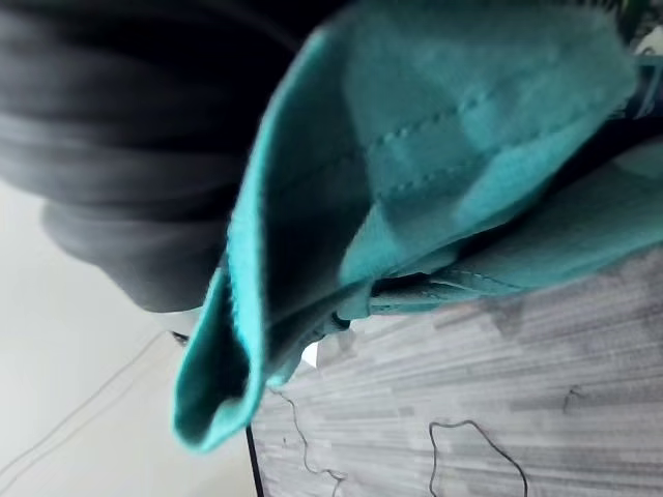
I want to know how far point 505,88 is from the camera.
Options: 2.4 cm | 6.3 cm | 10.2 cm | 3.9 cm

6.3 cm

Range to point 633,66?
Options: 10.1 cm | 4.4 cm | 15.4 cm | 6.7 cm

6.7 cm

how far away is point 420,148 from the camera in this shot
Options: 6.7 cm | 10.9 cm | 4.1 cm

6.7 cm

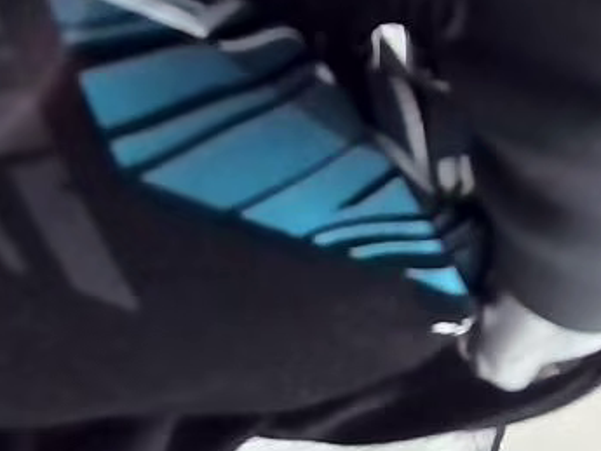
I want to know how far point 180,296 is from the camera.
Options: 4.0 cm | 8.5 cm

8.5 cm

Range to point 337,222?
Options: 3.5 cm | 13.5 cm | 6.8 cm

6.8 cm

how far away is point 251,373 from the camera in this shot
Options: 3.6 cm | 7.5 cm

7.5 cm

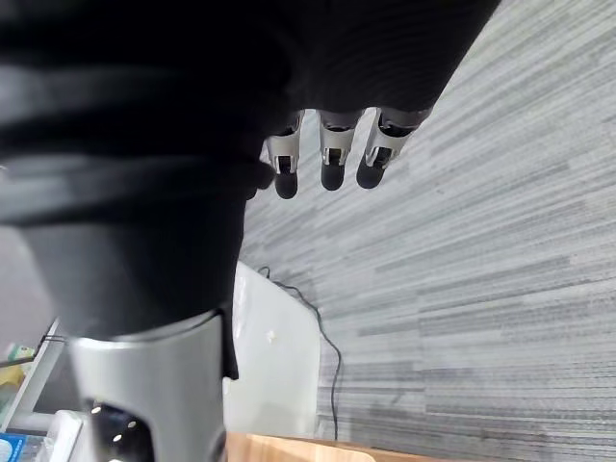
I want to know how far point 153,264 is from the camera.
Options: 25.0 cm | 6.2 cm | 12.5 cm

6.2 cm

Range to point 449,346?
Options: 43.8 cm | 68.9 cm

68.9 cm

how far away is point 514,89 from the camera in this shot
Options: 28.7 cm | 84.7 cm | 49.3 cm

84.7 cm

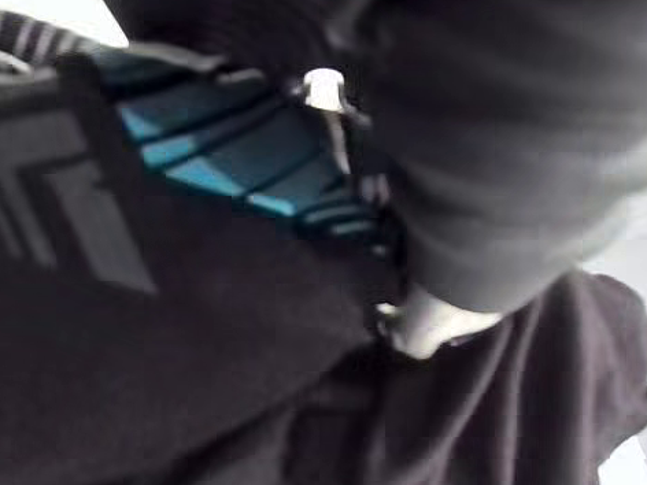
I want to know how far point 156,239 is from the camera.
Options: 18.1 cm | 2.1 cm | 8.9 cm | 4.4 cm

8.9 cm

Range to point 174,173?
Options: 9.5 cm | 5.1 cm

9.5 cm

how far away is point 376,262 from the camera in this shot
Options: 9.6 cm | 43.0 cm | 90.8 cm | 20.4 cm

9.6 cm

